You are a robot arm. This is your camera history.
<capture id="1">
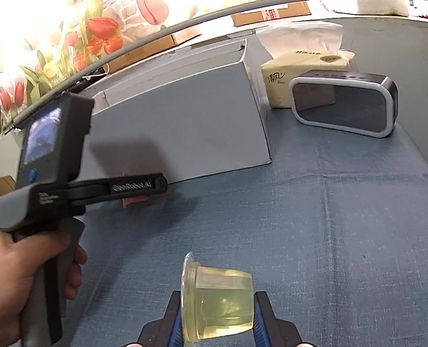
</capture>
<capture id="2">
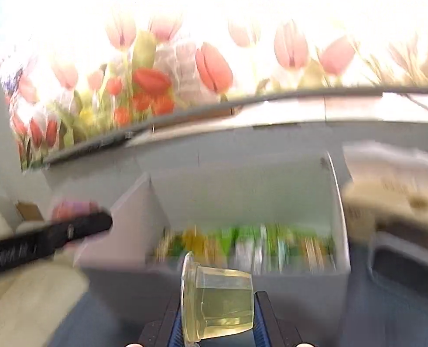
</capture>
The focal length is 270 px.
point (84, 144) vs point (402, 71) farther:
Point (84, 144).
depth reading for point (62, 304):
737 millimeters.
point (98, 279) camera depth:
265 millimeters.
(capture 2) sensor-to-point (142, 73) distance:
515 millimeters.
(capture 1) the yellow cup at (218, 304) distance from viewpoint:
109 millimeters.
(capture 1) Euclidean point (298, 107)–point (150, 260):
268 millimeters.
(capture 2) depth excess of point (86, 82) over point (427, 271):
358 millimeters.
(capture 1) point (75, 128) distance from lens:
200 millimeters.
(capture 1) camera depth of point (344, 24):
454 millimeters.
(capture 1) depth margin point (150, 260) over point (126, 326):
54 millimeters.
